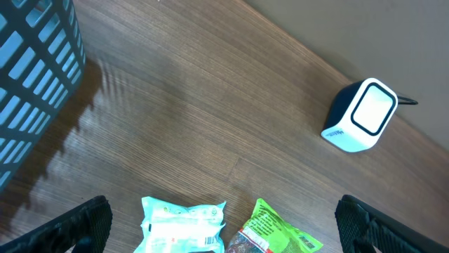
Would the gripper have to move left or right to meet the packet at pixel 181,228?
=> Looks like left.
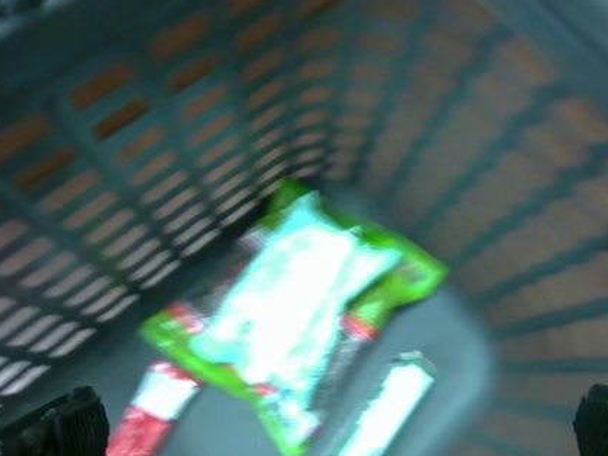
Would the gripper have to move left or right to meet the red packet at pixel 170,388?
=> Looks like left.
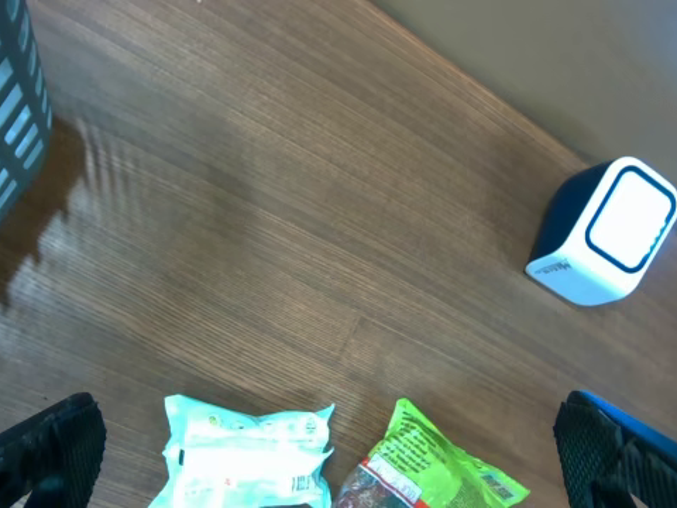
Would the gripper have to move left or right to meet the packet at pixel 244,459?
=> Looks like left.
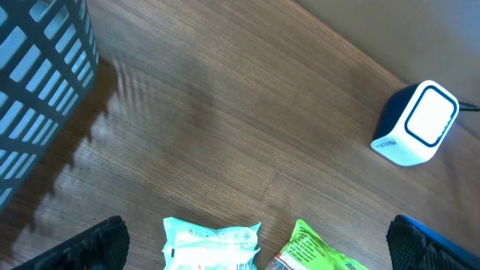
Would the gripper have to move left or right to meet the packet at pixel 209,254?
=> Looks like left.
